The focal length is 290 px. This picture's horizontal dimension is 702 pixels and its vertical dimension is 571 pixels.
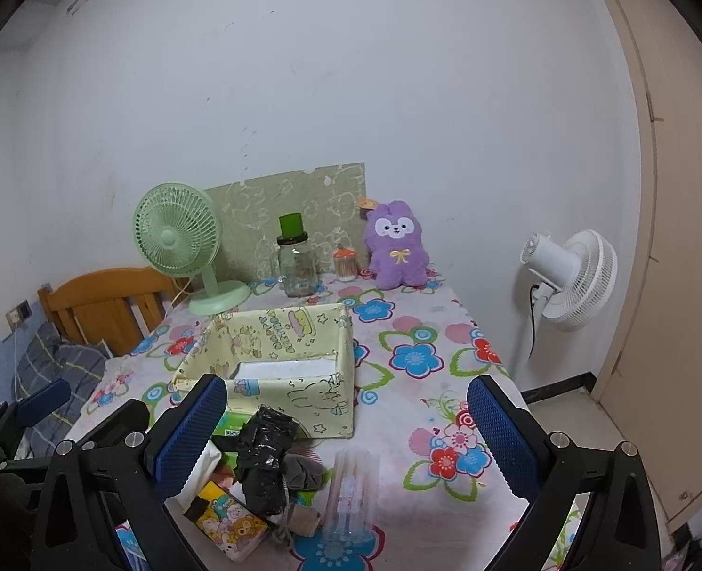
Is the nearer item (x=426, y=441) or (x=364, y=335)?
(x=426, y=441)

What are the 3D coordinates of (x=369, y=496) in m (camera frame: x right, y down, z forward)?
(0.018, 0.199, 0.221)

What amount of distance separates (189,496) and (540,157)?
1.022 metres

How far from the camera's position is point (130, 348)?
33.81 inches

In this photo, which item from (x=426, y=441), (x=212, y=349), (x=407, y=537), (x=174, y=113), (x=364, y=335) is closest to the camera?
(x=407, y=537)

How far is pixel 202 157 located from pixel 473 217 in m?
0.751

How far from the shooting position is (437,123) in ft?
2.069

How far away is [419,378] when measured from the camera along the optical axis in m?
0.373

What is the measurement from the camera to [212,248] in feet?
1.844

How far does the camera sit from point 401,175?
2.255 feet

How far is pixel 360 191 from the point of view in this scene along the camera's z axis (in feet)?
2.313

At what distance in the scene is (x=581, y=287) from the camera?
53.9 centimetres

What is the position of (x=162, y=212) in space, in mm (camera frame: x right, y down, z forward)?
(-380, -151, 485)

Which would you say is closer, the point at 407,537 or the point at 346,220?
the point at 407,537

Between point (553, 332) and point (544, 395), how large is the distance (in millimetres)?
369

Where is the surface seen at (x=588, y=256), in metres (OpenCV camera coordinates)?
(0.591, -0.078, 0.541)

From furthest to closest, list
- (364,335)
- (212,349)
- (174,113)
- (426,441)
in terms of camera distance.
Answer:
(174,113), (364,335), (212,349), (426,441)

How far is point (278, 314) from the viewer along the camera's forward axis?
0.394 metres

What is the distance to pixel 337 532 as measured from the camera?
18.5 centimetres

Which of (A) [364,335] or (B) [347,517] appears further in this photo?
(A) [364,335]

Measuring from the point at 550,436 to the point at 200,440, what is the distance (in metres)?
0.111

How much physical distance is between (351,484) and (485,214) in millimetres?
729

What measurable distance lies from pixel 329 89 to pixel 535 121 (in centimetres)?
57.8
